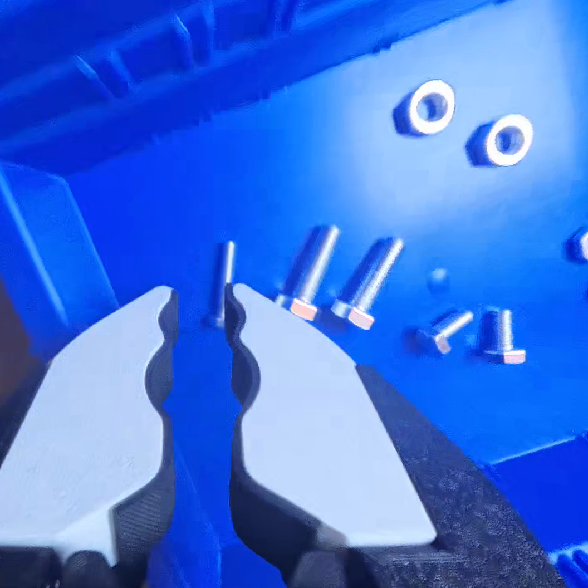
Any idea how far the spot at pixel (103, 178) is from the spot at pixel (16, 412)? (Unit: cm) 12.0 centimetres
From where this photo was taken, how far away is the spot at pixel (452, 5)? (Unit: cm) 17.0 centimetres
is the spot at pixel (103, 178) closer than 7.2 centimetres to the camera no
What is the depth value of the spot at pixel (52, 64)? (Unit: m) 0.092 metres
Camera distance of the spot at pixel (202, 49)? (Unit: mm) 116 millimetres
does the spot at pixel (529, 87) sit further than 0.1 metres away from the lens yes
